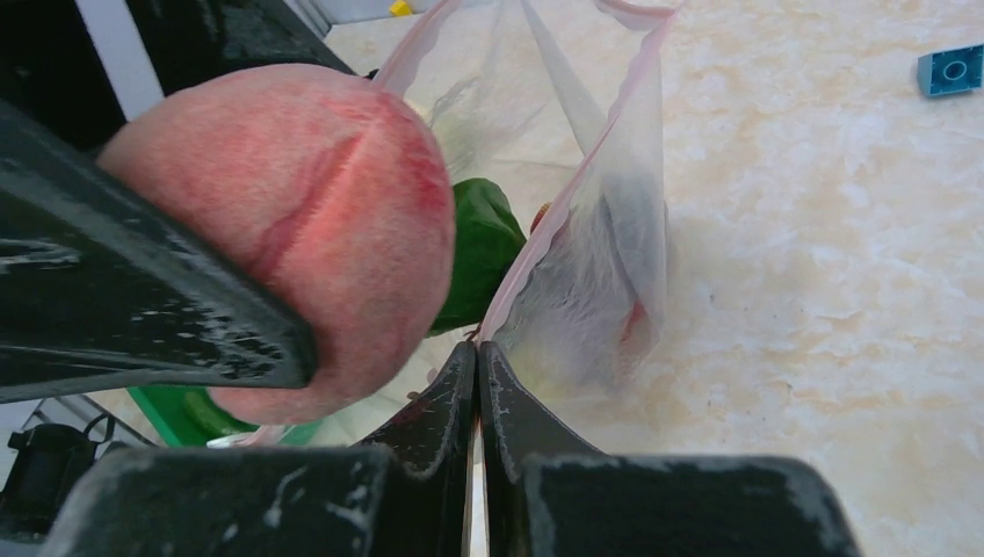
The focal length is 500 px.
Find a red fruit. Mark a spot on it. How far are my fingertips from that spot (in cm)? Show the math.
Where the fingertips would meet: at (478, 351), depth ≈ 14.9 cm
Red fruit: at (284, 157), depth ≈ 7.8 cm
Ahead = object depth − fingertip depth = 7.8 − 14.9 = -7.1 cm
Right of the fingertips ≈ -2.8 cm
Down from the fingertips ≈ -4.0 cm
Total distance = √(ahead² + right² + down²) = √((-7.1)² + (-2.8)² + (-4.0)²) = 8.6 cm
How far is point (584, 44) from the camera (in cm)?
59.5
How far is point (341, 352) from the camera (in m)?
0.085
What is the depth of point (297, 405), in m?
0.091
